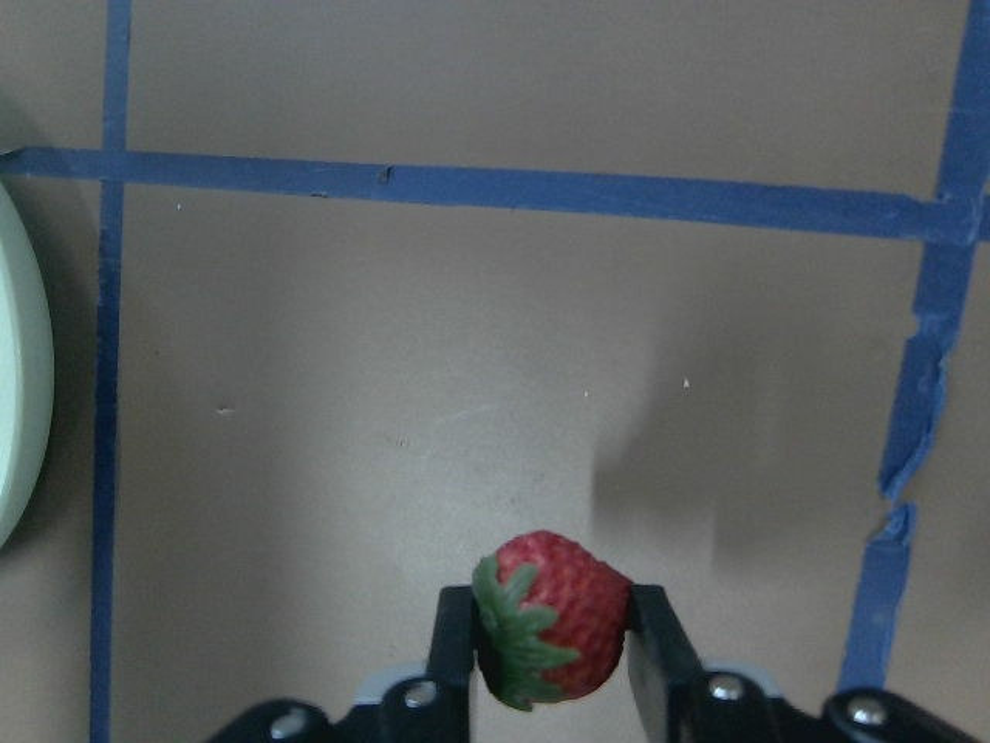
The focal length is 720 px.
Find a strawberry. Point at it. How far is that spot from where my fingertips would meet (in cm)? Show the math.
Where the fingertips would meet: pixel (551, 632), depth: about 16.0 cm
Strawberry: pixel (551, 602), depth: about 14.0 cm
Ahead = object depth - fingertip depth = 14.0 - 16.0 = -2.0 cm
Right of the fingertips: about -0.2 cm
Down from the fingertips: about -1.3 cm
Distance = sqrt(ahead^2 + right^2 + down^2) = sqrt((-2.0)^2 + (-0.2)^2 + (-1.3)^2) = 2.4 cm
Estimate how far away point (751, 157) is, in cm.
16.6
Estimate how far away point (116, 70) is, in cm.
22.5
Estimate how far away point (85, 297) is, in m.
0.24
